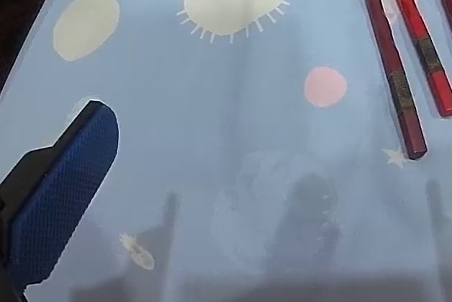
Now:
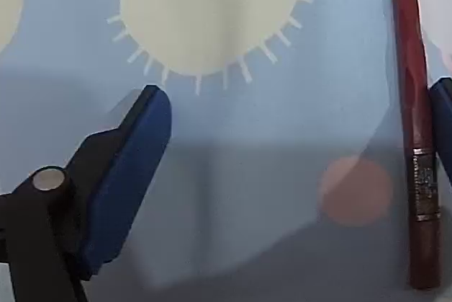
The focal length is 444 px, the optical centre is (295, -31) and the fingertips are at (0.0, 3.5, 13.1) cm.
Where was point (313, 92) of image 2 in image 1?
[298, 36]
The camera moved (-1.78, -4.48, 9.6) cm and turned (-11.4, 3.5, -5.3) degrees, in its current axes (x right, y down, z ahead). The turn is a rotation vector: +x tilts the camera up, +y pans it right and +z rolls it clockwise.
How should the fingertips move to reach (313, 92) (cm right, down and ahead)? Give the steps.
In image 1: (298, 36)
Lens distortion: small
Without the rotation = (298, 36) rotated by (11.4, -3.5, 5.3) degrees = (269, -54)
Parallax in y = -54 - 92 = -146 px
Pixels from centre = -54 - (-31) = -23 px
Depth = (focal length · move down - pixels from centre · move ahead) / parallax = (444 · (-4.48) - (-23) · 9.6) / (-146) = (-1989.12 - (-220.8)) / (-146) = -1768.32 / (-146) = 12.1 cm
Right of the camera = (x - centre x) · depth / focal length = (313 - 295) · 12.1 / 444 = 0.5 cm
Down from the camera = (y - centre y) · depth / focal length = (92 - (-31)) · 12.1 / 444 = 3.4 cm
From the fingertips = (right, down, depth) - fingertips = (0.5, 3.4, 12.1) - (0.0, 3.5, 13.1) = (0.5, -0.1, -1.0) cm
Would closing now pinch that exact spot? yes
